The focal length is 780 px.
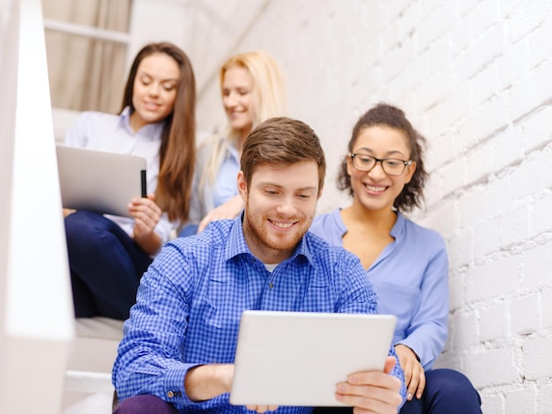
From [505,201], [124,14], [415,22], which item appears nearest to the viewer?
[505,201]

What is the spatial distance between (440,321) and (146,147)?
1.09 m

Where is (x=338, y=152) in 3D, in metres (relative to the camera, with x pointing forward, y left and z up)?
(2.74, -0.22, 0.19)

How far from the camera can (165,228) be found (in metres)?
2.26

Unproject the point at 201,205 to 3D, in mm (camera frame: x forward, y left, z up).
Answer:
(2408, 231, 6)

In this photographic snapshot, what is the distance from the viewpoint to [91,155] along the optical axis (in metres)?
1.89

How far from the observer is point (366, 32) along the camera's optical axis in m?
2.64

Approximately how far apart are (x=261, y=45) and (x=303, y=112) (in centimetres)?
73

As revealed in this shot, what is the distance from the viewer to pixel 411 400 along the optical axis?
1554 millimetres

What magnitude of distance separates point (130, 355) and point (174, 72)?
128 centimetres

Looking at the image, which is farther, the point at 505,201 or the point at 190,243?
the point at 505,201

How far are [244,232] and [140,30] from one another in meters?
2.80

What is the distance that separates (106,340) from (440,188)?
97cm

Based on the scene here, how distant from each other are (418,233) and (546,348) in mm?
483

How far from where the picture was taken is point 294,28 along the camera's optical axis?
131 inches

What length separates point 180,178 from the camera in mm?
2332

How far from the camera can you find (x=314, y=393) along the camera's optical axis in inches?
46.2

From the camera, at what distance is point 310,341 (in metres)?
1.12

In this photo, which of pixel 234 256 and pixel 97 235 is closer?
pixel 234 256

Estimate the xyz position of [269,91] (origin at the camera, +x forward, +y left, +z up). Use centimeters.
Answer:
(240, 2, 36)

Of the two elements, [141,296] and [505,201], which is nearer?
[141,296]

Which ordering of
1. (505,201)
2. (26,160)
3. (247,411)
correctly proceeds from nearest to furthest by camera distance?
(26,160), (247,411), (505,201)

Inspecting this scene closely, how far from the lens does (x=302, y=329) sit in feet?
3.64
